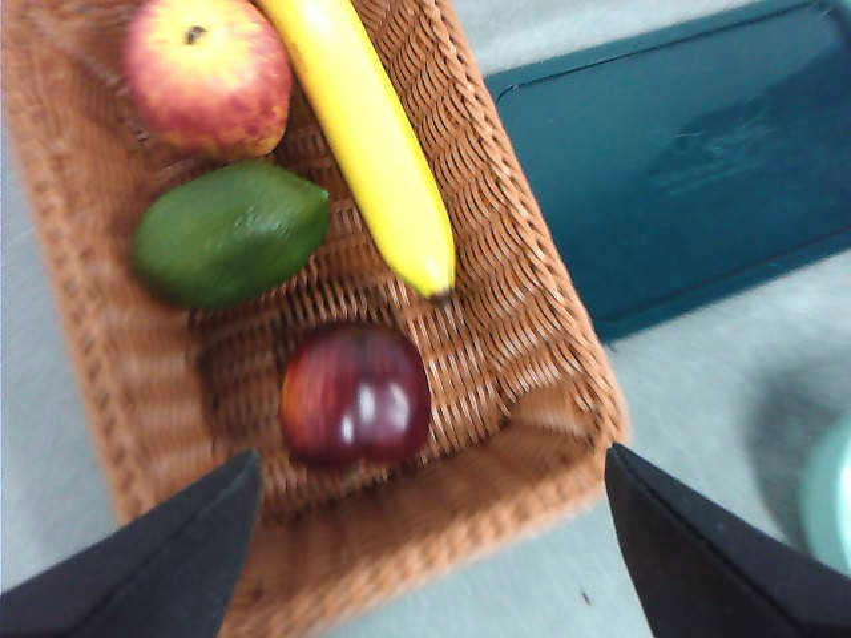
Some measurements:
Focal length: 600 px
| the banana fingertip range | 18.9 centimeters |
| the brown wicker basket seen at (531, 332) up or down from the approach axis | down |
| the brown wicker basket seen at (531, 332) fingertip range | 15.7 centimeters |
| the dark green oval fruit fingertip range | 16.1 centimeters |
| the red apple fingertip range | 19.8 centimeters |
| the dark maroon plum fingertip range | 11.8 centimeters |
